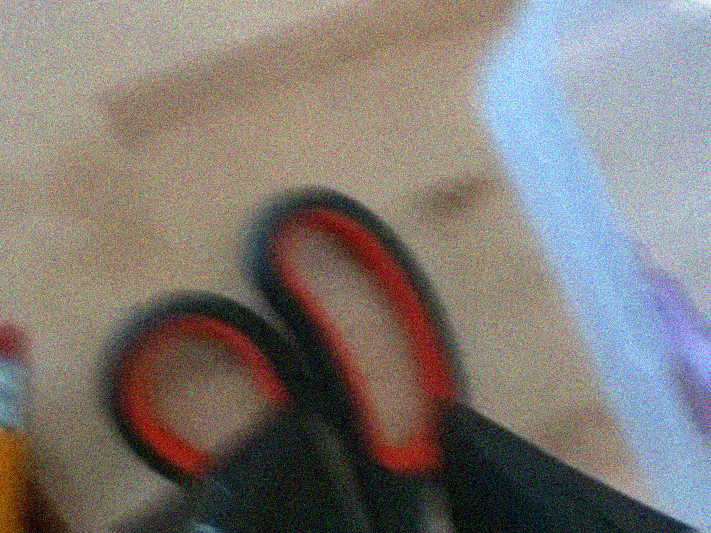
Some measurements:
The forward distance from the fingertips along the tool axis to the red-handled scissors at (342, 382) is 27 millimeters.
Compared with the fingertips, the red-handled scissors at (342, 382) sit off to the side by 5 millimeters to the left.
